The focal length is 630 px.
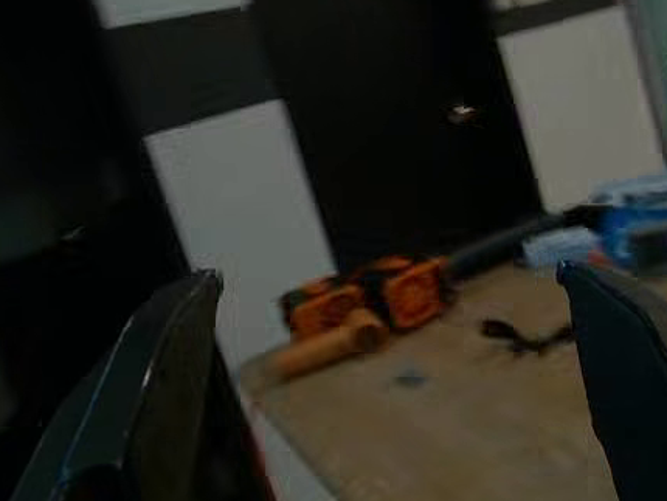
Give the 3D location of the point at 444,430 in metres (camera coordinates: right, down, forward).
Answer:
(0.087, 0.139, 0.505)

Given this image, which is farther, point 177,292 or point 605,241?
point 605,241

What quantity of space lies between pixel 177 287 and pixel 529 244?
2.736 ft

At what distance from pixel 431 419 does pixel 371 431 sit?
0.173 ft

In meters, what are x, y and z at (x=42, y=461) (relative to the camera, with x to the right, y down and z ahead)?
(-0.032, 0.023, 0.072)

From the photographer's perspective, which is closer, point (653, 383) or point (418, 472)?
point (653, 383)

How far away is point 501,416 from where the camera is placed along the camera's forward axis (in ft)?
1.640

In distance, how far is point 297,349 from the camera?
76.1 centimetres

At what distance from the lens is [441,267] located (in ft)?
2.616

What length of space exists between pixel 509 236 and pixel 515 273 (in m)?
0.068

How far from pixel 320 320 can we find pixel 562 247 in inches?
13.19

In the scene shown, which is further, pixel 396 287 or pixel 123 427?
pixel 396 287

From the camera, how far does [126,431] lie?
0.236ft

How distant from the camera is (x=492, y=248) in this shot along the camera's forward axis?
2.906ft

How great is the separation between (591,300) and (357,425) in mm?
489

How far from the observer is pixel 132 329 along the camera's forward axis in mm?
90

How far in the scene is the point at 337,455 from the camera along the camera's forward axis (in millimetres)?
523

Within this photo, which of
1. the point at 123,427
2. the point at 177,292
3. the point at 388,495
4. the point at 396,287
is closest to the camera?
the point at 123,427

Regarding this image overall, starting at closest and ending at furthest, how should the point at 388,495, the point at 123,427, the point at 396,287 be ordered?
the point at 123,427 → the point at 388,495 → the point at 396,287

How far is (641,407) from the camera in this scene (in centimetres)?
8.5

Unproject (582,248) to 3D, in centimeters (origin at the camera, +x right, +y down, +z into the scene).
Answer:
(32.3, -0.3, 81.8)

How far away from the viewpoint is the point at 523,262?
0.873 m
